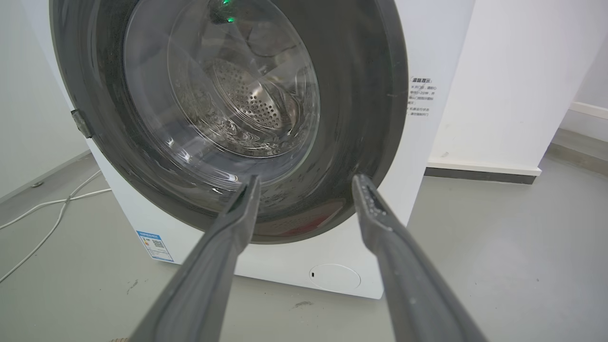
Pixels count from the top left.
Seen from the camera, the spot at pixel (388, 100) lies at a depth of 24.2 cm.
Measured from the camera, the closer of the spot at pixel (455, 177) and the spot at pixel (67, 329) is the spot at pixel (67, 329).
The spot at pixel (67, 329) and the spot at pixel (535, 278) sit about 121.4 cm from each other.
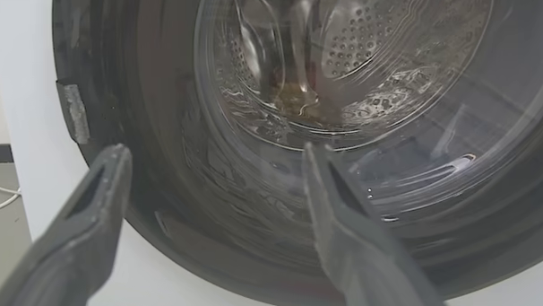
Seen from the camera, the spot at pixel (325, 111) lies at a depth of 44.9 cm.
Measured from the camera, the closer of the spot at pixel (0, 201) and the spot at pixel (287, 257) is the spot at pixel (287, 257).
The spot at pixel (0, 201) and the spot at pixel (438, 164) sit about 91.6 cm from each other.
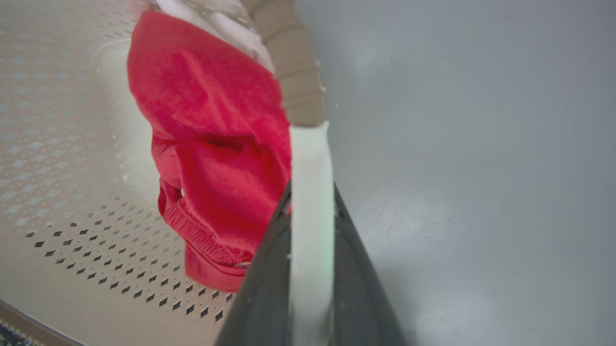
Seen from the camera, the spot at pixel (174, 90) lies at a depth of 18.0 cm.
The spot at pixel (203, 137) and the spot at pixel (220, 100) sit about 3.5 cm from each other.
